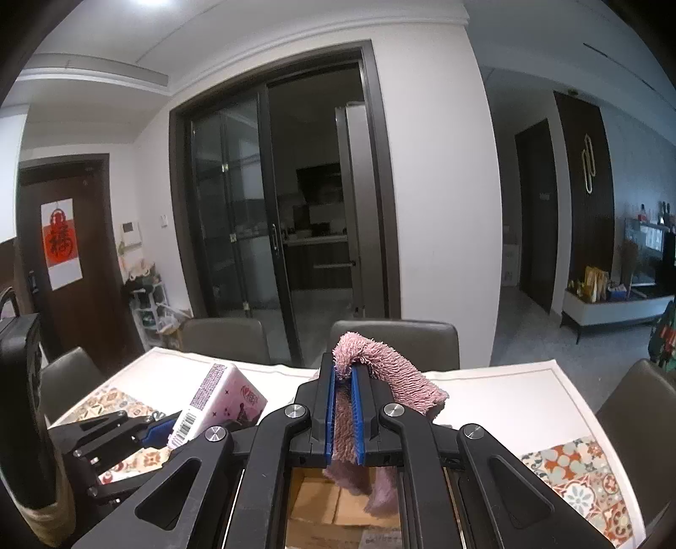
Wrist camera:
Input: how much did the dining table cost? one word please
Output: unknown
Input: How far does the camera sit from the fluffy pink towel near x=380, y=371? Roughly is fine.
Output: Approximately 12cm
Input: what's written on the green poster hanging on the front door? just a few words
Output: the poster's red and white, not green, with a chinese character on it
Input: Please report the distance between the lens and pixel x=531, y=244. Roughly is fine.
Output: Approximately 254cm
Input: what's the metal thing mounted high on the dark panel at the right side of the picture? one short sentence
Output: it's a decoration shaped like a big paperclip.
